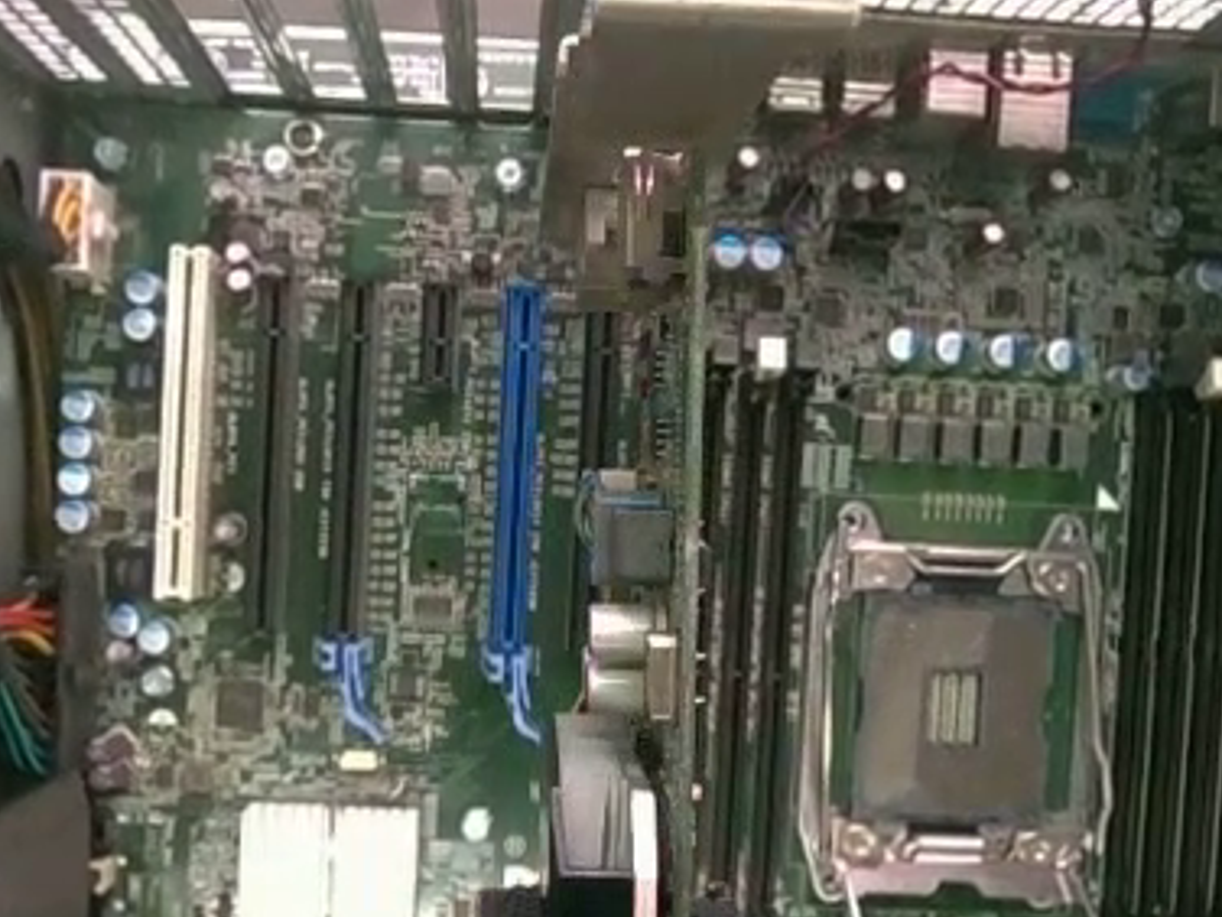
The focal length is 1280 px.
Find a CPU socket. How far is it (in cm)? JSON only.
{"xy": [953, 762], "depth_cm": 33.0}
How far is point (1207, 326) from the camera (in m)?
0.33
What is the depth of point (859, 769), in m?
0.33
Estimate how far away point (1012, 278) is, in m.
0.33
